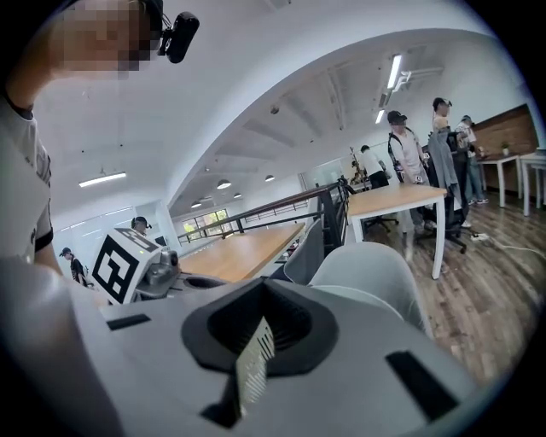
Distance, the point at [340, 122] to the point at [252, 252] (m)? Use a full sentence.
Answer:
The segment joining the point at [340, 122] and the point at [252, 252] has a length of 5.821 metres.
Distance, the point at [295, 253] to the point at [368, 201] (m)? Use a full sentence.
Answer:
The segment joining the point at [295, 253] and the point at [368, 201] has a length of 1.004 metres.
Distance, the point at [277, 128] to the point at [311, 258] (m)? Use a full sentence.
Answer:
The segment joining the point at [277, 128] and the point at [311, 258] has a length of 4.770 metres.
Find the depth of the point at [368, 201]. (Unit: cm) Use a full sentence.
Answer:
The depth of the point at [368, 201] is 105.0 centimetres.
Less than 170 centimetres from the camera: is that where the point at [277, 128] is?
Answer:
no
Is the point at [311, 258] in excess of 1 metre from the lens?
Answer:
no
